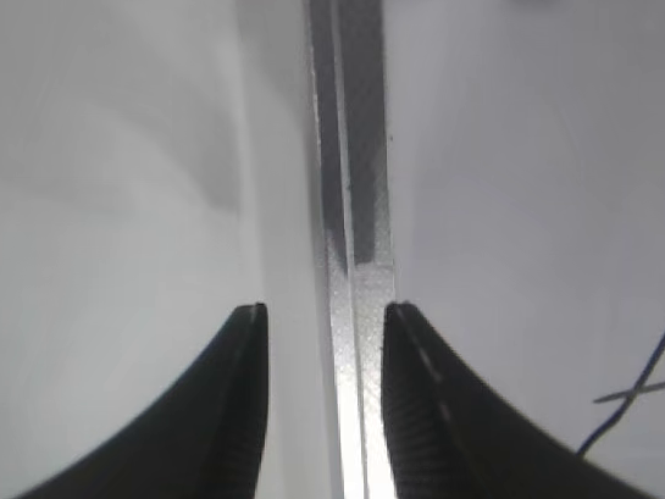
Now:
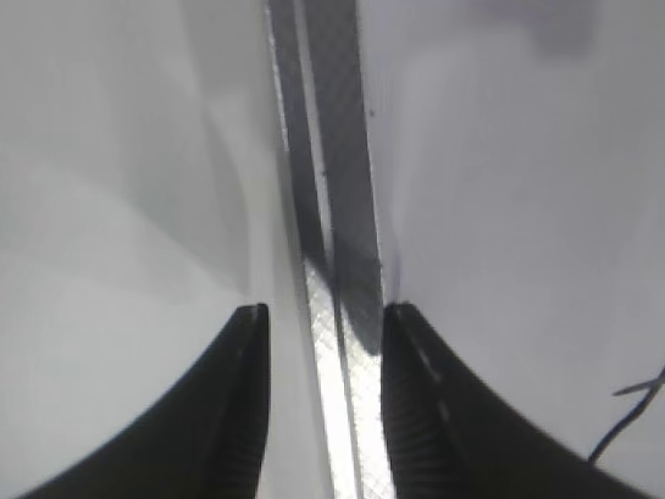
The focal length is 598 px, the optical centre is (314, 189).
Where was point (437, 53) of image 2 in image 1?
[446, 89]
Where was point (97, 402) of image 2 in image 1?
[129, 385]
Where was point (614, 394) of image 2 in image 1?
[594, 401]
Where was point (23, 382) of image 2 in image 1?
[66, 363]
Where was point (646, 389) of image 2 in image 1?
[622, 399]
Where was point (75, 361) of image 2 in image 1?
[113, 346]
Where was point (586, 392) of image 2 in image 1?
[570, 400]
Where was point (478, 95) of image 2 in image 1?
[480, 127]
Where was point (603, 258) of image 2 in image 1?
[586, 276]
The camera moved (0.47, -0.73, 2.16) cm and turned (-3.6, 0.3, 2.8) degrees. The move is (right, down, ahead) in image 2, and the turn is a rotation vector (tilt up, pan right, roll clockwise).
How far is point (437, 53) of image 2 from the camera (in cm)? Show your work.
Same point in image 1: (446, 89)
Lens distortion: small
Corrected for the turn = (446, 89) rotated by (3.6, -0.3, -2.8) degrees = (438, 44)
Disparity in y = 44 - 53 = -9 px, too small to triangulate
Estimated depth ≈ 13.4 cm
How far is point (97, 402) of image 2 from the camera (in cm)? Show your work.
Same point in image 1: (129, 385)
Lens distortion: small
Corrected for the turn = (129, 385) rotated by (3.6, -0.3, -2.8) degrees = (138, 353)
Disparity in y = 353 - 402 = -49 px
Pixels from centre = 353 - 189 = 164 px
Depth = (focal length × move down - pixels from centre × move ahead) / disparity = (598 × (-0.73) - 164 × 2.16) / (-49) = (-436.54 - 354.24) / (-49) = -790.78 / (-49) = 16.1 cm
